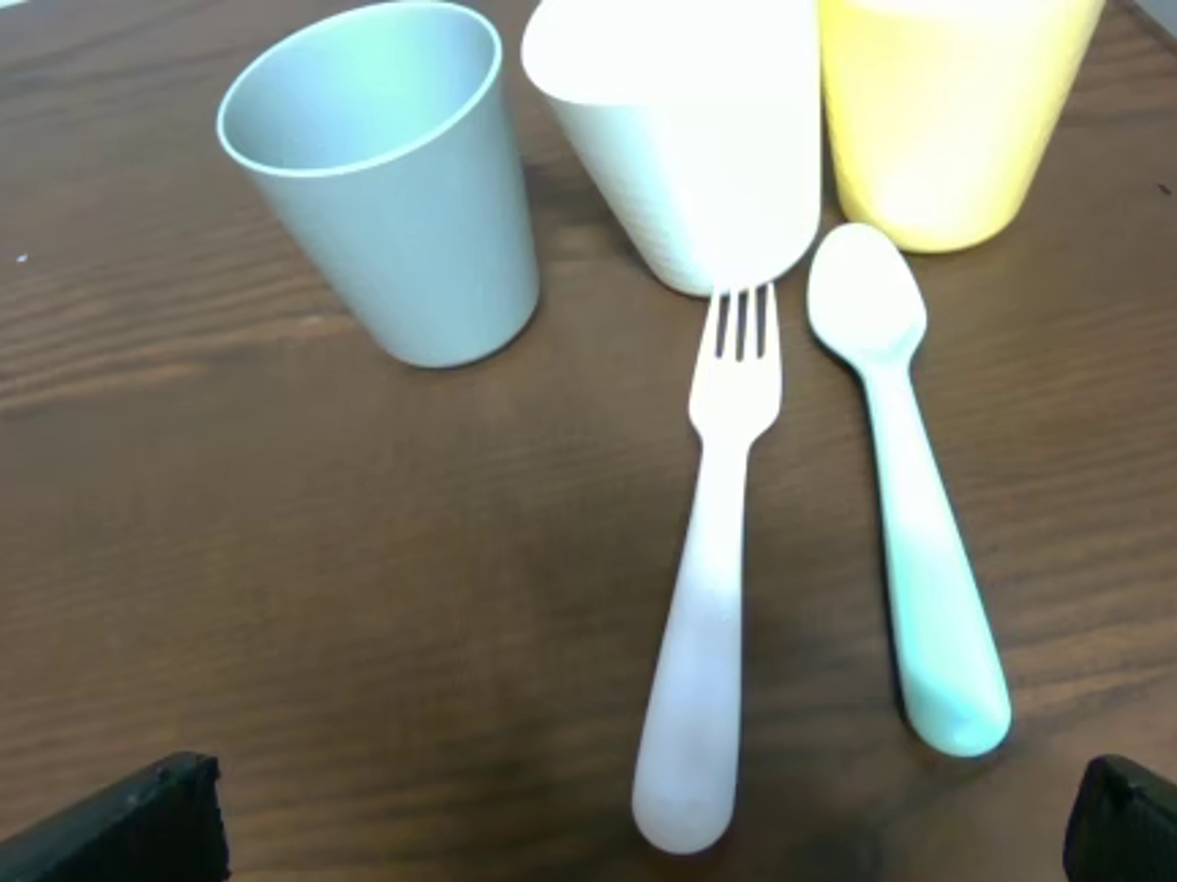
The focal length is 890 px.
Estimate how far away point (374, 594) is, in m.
0.238
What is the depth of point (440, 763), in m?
0.208
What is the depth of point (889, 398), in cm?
23.8
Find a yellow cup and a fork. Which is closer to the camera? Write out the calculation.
Yellow cup: pixel (944, 69), depth ≈ 21.7 cm
Fork: pixel (690, 744), depth ≈ 19.2 cm
Compare the depths: 19.2 < 21.7
Answer: fork
